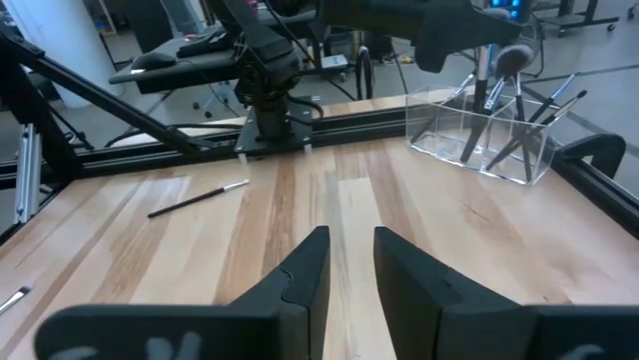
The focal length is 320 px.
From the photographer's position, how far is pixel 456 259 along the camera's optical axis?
1.008 feet

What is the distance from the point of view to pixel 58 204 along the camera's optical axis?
48.6 centimetres

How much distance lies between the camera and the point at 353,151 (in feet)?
1.64

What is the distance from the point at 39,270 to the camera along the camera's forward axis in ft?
1.22

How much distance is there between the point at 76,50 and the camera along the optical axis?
3.33 m

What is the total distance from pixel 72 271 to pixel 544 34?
15.218ft

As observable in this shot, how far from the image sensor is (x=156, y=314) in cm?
3.6

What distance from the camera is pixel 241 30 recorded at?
440 mm

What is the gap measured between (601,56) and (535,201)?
3.78 metres

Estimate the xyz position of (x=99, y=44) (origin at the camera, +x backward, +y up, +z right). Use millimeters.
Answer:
(-3512, 1498, -2419)

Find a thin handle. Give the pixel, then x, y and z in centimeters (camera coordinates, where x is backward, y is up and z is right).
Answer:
[481,80], at (-40.2, 12.6, 20.1)

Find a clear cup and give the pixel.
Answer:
(484,135)

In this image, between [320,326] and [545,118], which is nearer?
[320,326]

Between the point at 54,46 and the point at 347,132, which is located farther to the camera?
the point at 54,46

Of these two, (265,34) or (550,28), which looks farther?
(550,28)

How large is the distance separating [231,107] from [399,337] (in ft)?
11.14

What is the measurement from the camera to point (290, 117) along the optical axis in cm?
52.1

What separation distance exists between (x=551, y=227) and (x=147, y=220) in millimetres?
472

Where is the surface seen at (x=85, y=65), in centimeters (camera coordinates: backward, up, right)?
(-340.1, 122.8, -249.1)
